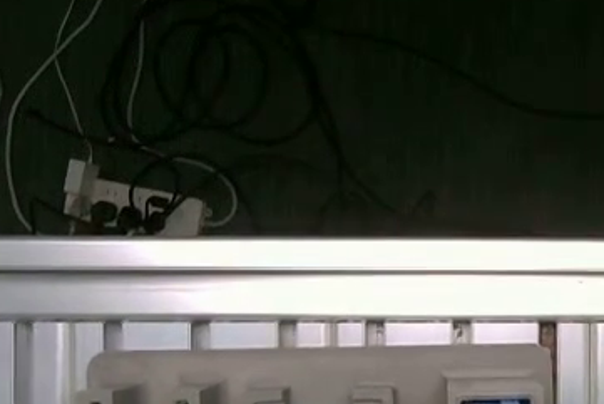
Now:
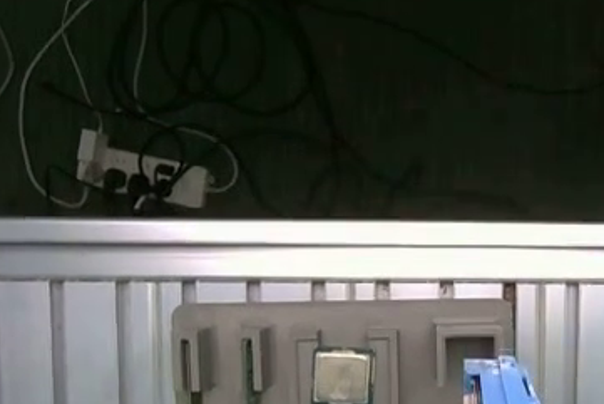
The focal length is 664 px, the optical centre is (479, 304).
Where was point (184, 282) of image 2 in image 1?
[108, 322]
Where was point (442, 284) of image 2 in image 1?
[456, 324]
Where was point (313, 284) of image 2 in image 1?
[281, 324]
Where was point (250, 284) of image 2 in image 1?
[195, 324]
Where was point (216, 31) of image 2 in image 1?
[216, 55]
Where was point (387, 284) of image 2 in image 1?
[381, 324]
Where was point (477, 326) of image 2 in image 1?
[505, 382]
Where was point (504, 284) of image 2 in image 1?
[540, 323]
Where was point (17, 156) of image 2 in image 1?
[2, 189]
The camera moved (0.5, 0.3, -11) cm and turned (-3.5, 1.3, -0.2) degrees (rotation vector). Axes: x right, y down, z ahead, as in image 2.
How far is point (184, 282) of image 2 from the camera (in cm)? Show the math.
In image 1: (108, 322)
Lens distortion: small
With the camera's turn undone = (108, 322) rotated by (3.5, -1.3, 0.2) degrees = (88, 280)
Disparity in x = 88 - 184 = -96 px
Pixels from centre = 88 - 479 = -391 px
Depth = (focal length * move right - pixels from centre * move ahead) / disparity = (664 * 0.5 - (-391) * (-11)) / (-96) = (332 - 4301) / (-96) = -3969 / (-96) = 41.3 cm
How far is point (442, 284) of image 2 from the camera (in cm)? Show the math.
In image 1: (456, 324)
Lens distortion: small
With the camera's turn undone = (456, 324) rotated by (3.5, -1.3, 0.2) degrees = (441, 283)
Disparity in x = 441 - 442 = -1 px, too small to triangulate
Depth by eye ≈ 41.3 cm
